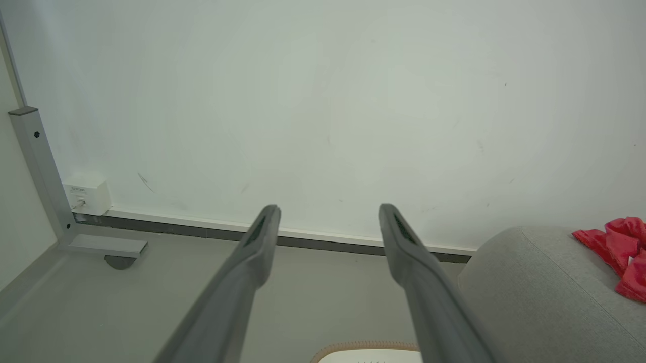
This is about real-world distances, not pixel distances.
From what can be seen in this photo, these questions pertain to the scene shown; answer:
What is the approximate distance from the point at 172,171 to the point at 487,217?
3.219 ft

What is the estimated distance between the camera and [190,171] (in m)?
0.654

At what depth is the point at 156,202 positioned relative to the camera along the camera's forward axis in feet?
2.272

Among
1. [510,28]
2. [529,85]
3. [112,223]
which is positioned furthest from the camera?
[112,223]

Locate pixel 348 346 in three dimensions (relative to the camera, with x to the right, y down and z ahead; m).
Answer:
(0.044, 0.273, 0.432)

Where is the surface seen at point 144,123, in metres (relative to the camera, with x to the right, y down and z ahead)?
(-0.436, -0.170, 0.582)

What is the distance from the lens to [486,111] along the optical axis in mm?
632

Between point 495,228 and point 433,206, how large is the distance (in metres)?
0.272

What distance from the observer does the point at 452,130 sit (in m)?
0.652

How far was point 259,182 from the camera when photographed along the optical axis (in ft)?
2.250

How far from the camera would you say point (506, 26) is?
53.3 cm

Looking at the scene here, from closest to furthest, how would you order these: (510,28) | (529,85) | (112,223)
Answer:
(510,28) → (529,85) → (112,223)

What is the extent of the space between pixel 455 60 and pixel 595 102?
449 millimetres

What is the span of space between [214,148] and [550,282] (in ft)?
2.569

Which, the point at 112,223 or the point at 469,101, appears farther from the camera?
the point at 112,223

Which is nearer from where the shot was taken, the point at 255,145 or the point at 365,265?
the point at 255,145

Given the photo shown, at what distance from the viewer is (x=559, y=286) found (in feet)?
1.405

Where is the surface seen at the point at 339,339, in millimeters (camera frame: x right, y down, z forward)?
(36, 350, 579)

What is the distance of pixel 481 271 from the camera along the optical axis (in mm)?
582

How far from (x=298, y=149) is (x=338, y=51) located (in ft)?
0.814

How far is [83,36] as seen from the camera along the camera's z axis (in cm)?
48.2

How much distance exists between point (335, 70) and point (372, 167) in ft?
0.891
